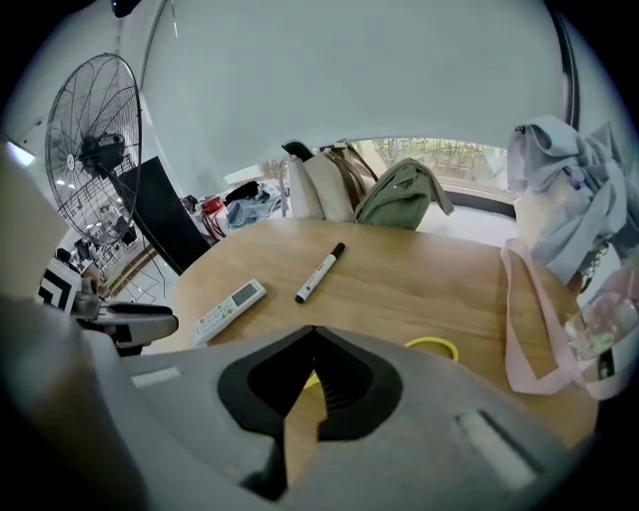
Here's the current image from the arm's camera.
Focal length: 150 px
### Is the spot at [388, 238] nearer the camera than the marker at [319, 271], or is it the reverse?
It looks like the marker at [319, 271] is nearer.

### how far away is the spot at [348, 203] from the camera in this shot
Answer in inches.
About 15.3 inches from the camera.

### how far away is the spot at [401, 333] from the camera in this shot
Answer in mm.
It's roughly 160 millimetres from the lens.

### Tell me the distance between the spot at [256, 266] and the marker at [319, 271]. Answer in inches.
My estimate is 6.4 inches.

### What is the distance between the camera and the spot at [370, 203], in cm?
Somewhere near 32.5 centimetres.

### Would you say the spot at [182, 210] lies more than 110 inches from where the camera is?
No.

